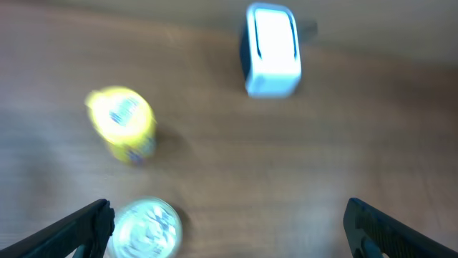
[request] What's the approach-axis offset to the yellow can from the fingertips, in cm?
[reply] It's 14.0 cm.
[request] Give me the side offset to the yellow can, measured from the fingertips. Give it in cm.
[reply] About 10.6 cm left.
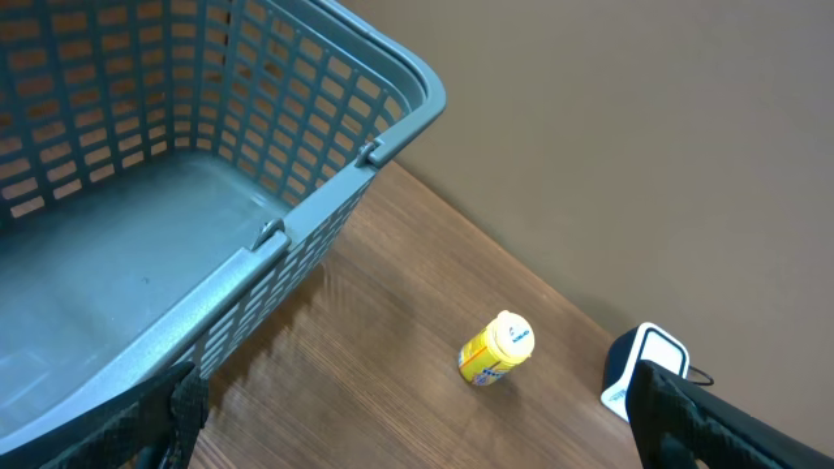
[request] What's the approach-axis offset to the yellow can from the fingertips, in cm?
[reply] It's 29.8 cm.
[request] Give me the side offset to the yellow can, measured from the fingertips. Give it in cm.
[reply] About 8.9 cm right.
